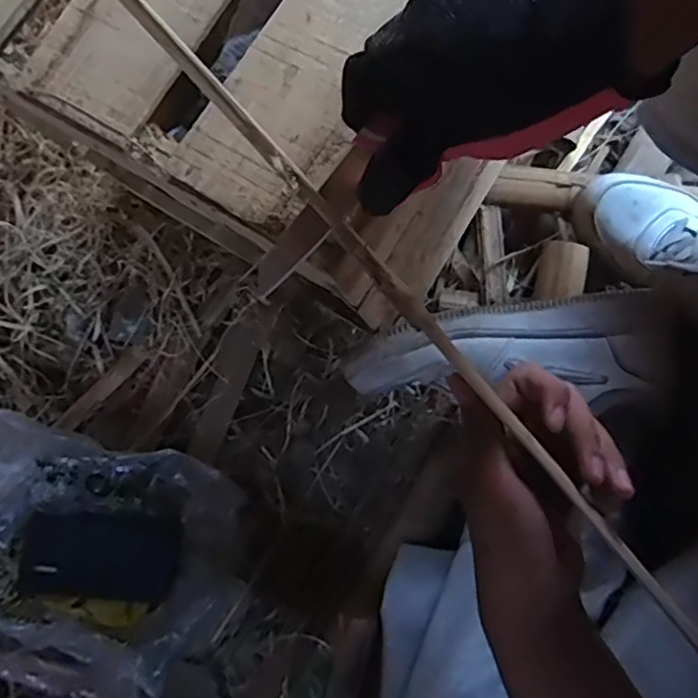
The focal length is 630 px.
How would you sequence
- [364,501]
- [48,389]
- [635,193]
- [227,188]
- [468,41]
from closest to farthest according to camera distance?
[468,41] → [227,188] → [635,193] → [364,501] → [48,389]

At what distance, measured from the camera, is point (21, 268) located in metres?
0.74

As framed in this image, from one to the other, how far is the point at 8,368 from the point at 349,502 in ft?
1.40

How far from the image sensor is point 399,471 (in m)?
0.68

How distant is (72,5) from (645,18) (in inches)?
13.19

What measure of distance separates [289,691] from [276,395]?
0.28 metres

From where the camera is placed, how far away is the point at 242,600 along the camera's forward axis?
27.30 inches

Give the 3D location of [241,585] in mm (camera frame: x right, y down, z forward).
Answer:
(-111, 244, 696)

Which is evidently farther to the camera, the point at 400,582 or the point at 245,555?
the point at 245,555

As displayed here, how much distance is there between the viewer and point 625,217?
1.918 ft

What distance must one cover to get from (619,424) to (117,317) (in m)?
0.54

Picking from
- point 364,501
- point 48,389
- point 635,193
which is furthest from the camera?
point 48,389

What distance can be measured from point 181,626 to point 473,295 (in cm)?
46.2

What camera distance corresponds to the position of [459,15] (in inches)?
9.22

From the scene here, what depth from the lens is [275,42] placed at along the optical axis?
0.35 metres

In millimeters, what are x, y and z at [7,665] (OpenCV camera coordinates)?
(-349, 320, 704)

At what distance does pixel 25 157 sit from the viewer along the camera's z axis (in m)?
0.71

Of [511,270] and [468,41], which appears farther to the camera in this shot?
[511,270]

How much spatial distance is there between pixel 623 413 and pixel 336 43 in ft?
1.19

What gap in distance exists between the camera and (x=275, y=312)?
67.3 centimetres

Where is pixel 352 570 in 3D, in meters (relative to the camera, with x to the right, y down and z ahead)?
(0.005, 0.234, 0.707)

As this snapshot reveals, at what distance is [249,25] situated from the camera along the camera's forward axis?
0.60 m
